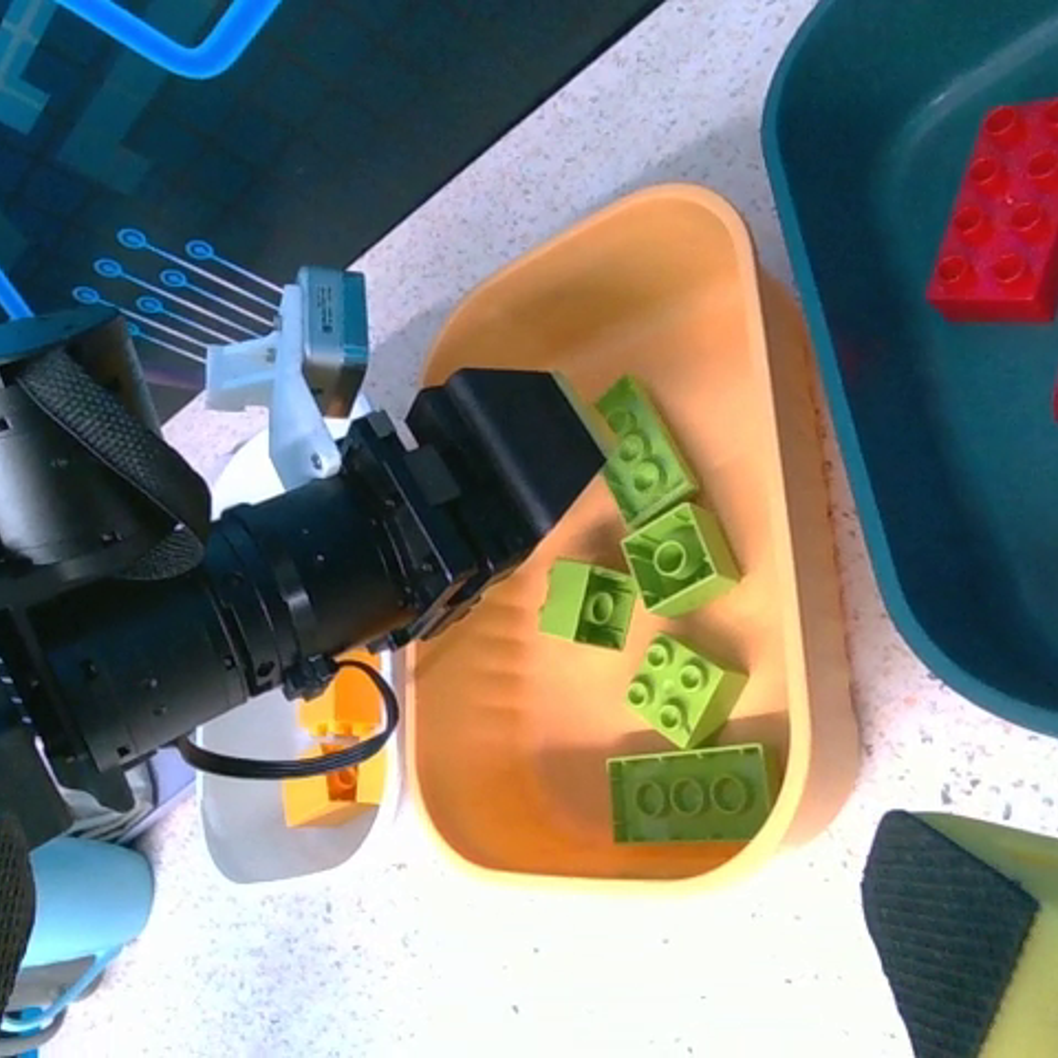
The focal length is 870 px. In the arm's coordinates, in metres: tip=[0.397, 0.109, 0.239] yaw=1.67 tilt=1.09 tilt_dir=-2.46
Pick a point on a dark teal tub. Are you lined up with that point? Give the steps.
Dark teal tub: pixel (873, 508)
Where the gripper would land if lowered vertically: (1043, 864)
Error right in the picture ~ -0.002 m
Error up in the picture ~ 0.089 m
Picture right, in the arm's axes = (cos(yaw), sin(yaw)) = (cos(1.67), sin(1.67)) = (-0.099, 0.995)
Picture up, in the arm's axes = (-sin(yaw), cos(yaw)) = (-0.995, -0.099)
Move = error right * picture right + error up * picture up = -0.002 * (-0.099, 0.995) + 0.089 * (-0.995, -0.099) = (-0.088, -0.011) m
Goal = tip + move = (0.397, 0.109) + (-0.088, -0.011) = (0.309, 0.098) m
Length of the move = sqrt((-0.088)**2 + (-0.011)**2) = 0.089 m
Lined up (within 0.02 m)? 0.089 >= 0.02, so no
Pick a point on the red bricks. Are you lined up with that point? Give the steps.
Red bricks: pixel (1021, 206)
Where the gripper would land if lowered vertically: (1043, 864)
Error right in the picture ~ 0.044 m, ignoring height (the point only appears left of the landing spot because of the viewpoint)
Error up in the picture ~ 0.185 m
Picture right, in the arm's axes = (cos(yaw), sin(yaw)) = (cos(1.67), sin(1.67)) = (-0.099, 0.995)
Picture up, in the arm's axes = (-sin(yaw), cos(yaw)) = (-0.995, -0.099)
Move = error right * picture right + error up * picture up = 0.044 * (-0.099, 0.995) + 0.185 * (-0.995, -0.099) = (-0.188, 0.025) m
Goal = tip + move = (0.397, 0.109) + (-0.188, 0.025) = (0.209, 0.134) m
Length of the move = sqrt((-0.188)**2 + 0.025**2) = 0.190 m
Lined up (within 0.02 m)? 0.190 >= 0.02, so no
